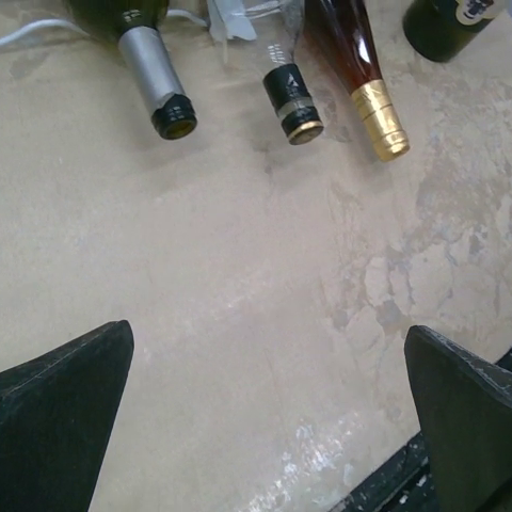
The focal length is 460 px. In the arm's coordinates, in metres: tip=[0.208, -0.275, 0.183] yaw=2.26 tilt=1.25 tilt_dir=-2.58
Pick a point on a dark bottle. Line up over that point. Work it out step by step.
Dark bottle: pixel (443, 21)
Spot straight below the gripper: (182, 388)
Offset right in the image ≈ 0.215 m
Offset up in the image ≈ 0.361 m
Image right, in the arm's axes = (cos(yaw), sin(yaw)) = (cos(2.26), sin(2.26)) = (-0.636, 0.772)
Image up, in the arm's axes = (-sin(yaw), cos(yaw)) = (-0.772, -0.636)
Move = offset right × image right + offset up × image up = 0.215 × (-0.636, 0.772) + 0.361 × (-0.772, -0.636) = (-0.415, -0.064) m
Goal = tip + move = (0.208, -0.275) + (-0.415, -0.064) = (-0.207, -0.339) m
Distance to move = √((-0.415)² + (-0.064)²) = 0.420 m
Lined up to begin with (within 0.02 m)? 0.420 ≥ 0.02, so no
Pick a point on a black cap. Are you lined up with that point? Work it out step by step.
Black cap: pixel (173, 117)
Spot straight below the gripper: (182, 388)
Offset right in the image ≈ -0.031 m
Offset up in the image ≈ 0.159 m
Image right, in the arm's axes = (cos(yaw), sin(yaw)) = (cos(2.26), sin(2.26)) = (-0.636, 0.772)
Image up, in the arm's axes = (-sin(yaw), cos(yaw)) = (-0.772, -0.636)
Move = offset right × image right + offset up × image up = -0.031 × (-0.636, 0.772) + 0.159 × (-0.772, -0.636) = (-0.103, -0.125) m
Goal = tip + move = (0.208, -0.275) + (-0.103, -0.125) = (0.105, -0.400) m
Distance to move = √((-0.103)² + (-0.125)²) = 0.162 m
Lined up (within 0.02 m)? 0.162 ≥ 0.02, so no
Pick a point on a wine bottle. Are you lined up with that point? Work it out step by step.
Wine bottle: pixel (283, 85)
Spot straight below the gripper: (182, 388)
Offset right in the image ≈ 0.042 m
Offset up in the image ≈ 0.210 m
Image right, in the arm's axes = (cos(yaw), sin(yaw)) = (cos(2.26), sin(2.26)) = (-0.636, 0.772)
Image up, in the arm's axes = (-sin(yaw), cos(yaw)) = (-0.772, -0.636)
Move = offset right × image right + offset up × image up = 0.042 × (-0.636, 0.772) + 0.210 × (-0.772, -0.636) = (-0.189, -0.101) m
Goal = tip + move = (0.208, -0.275) + (-0.189, -0.101) = (0.019, -0.376) m
Distance to move = √((-0.189)² + (-0.101)²) = 0.214 m
Lined up (within 0.02 m)? 0.214 ≥ 0.02, so no
